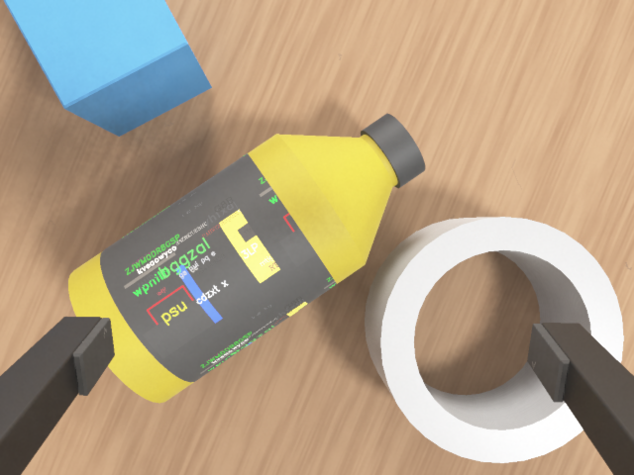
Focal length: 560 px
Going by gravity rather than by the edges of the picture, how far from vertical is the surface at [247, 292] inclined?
67 degrees
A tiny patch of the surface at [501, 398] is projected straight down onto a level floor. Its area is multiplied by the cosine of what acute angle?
90 degrees
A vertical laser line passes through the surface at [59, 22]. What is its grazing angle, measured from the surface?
90 degrees
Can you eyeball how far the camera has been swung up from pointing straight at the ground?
4 degrees
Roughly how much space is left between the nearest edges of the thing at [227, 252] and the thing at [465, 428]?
13 mm
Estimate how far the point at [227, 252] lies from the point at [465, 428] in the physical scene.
124 mm
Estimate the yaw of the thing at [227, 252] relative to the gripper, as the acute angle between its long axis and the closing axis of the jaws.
35 degrees
